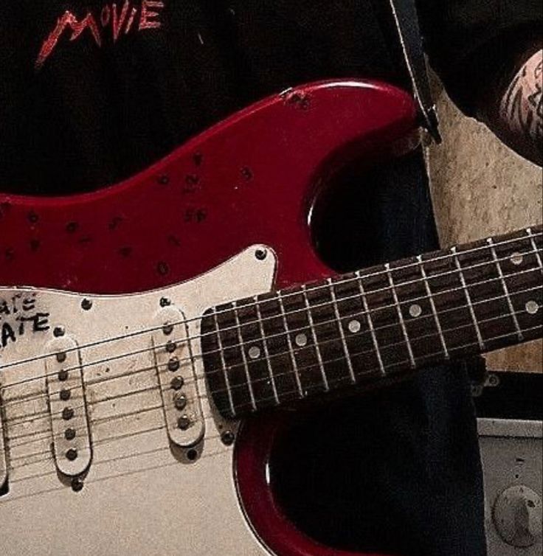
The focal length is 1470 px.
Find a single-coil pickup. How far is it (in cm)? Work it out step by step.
Position in the image: (178, 378)
Endpoints: (166, 307), (188, 446)
Size in the image = √((188 − 166)² + (446 − 307)²) = 141 px
True size ≈ 7.0 cm
Distance from the camera = focal length × true size ÷ size in the image = 1470 × 7.0 ÷ 141 = 73.0 cm
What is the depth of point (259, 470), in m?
0.72
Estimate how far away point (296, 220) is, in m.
0.74
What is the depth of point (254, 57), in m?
0.81
